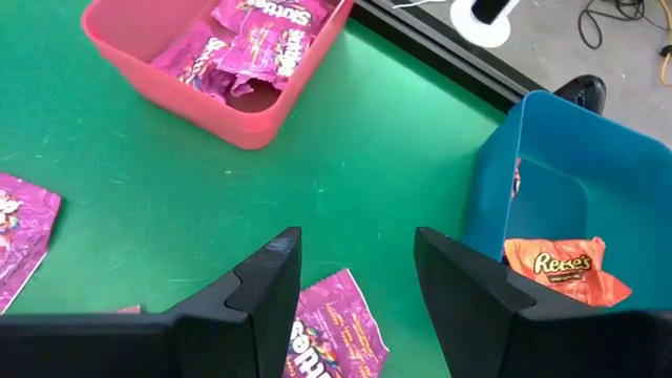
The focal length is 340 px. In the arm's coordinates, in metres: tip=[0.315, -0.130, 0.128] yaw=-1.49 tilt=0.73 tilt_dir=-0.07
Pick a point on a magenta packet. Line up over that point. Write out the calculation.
Magenta packet: pixel (327, 331)
Spot straight below the gripper: (324, 284)
Offset right in the image ≈ 0.001 m
Offset up in the image ≈ -0.029 m
Image right, in the arm's axes = (cos(yaw), sin(yaw)) = (cos(-1.49), sin(-1.49)) = (0.081, -0.997)
Image up, in the arm's axes = (-sin(yaw), cos(yaw)) = (0.997, 0.081)
Move = offset right × image right + offset up × image up = 0.001 × (0.081, -0.997) + (-0.029) × (0.997, 0.081) = (-0.029, -0.003) m
Goal = tip + move = (0.315, -0.130) + (-0.029, -0.003) = (0.286, -0.133) m
Length of the move = √((-0.029)² + (-0.003)²) = 0.029 m
Lined up before the move (within 0.02 m)? 0.029 ≥ 0.02, so no
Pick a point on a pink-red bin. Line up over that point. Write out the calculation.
Pink-red bin: pixel (209, 103)
Spot straight below the gripper: (324, 284)
Offset right in the image ≈ -0.076 m
Offset up in the image ≈ 0.095 m
Image right, in the arm's axes = (cos(yaw), sin(yaw)) = (cos(-1.49), sin(-1.49)) = (0.081, -0.997)
Image up, in the arm's axes = (-sin(yaw), cos(yaw)) = (0.997, 0.081)
Move = offset right × image right + offset up × image up = -0.076 × (0.081, -0.997) + 0.095 × (0.997, 0.081) = (0.089, 0.083) m
Goal = tip + move = (0.315, -0.130) + (0.089, 0.083) = (0.404, -0.047) m
Length of the move = √(0.089² + 0.083²) = 0.122 m
Lined up before the move (within 0.02 m)? 0.122 ≥ 0.02, so no
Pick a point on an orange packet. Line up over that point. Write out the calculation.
Orange packet: pixel (555, 261)
Spot straight below the gripper: (324, 284)
Offset right in the image ≈ 0.171 m
Offset up in the image ≈ 0.018 m
Image right, in the arm's axes = (cos(yaw), sin(yaw)) = (cos(-1.49), sin(-1.49)) = (0.081, -0.997)
Image up, in the arm's axes = (-sin(yaw), cos(yaw)) = (0.997, 0.081)
Move = offset right × image right + offset up × image up = 0.171 × (0.081, -0.997) + 0.018 × (0.997, 0.081) = (0.032, -0.169) m
Goal = tip + move = (0.315, -0.130) + (0.032, -0.169) = (0.347, -0.299) m
Length of the move = √(0.032² + (-0.169)²) = 0.172 m
Lined up before the move (within 0.02 m)? 0.172 ≥ 0.02, so no
